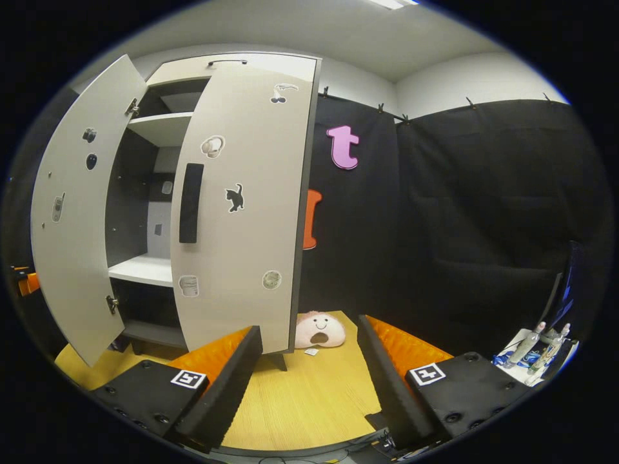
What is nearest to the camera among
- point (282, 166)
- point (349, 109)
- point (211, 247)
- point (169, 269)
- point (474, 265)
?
point (211, 247)

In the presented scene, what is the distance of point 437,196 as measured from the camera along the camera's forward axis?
3.121 feet

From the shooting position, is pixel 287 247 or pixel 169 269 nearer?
pixel 287 247

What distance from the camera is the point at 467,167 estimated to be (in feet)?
2.56

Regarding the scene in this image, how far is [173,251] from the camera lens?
0.34 metres

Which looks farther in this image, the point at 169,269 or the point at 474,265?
the point at 474,265

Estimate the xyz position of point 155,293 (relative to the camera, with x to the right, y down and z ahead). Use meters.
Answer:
(-0.626, 0.280, 0.623)

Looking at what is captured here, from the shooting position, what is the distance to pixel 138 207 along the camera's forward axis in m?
0.52

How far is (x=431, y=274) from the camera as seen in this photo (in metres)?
0.95

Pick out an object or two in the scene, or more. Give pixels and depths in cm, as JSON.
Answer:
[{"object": "pink plush toy", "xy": [319, 330], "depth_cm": 63.1}, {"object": "grey cabinet", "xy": [162, 129], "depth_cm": 41.9}]

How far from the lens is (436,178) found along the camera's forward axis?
37.34 inches

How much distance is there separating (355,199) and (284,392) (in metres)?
0.96

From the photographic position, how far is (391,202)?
3.516 feet

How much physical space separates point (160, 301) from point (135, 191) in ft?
1.53

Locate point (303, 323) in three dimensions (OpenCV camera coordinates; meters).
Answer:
(-0.020, 0.360, 0.651)

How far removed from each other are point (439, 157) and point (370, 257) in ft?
2.52

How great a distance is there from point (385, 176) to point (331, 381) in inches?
43.26

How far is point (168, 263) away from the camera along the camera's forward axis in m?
0.54
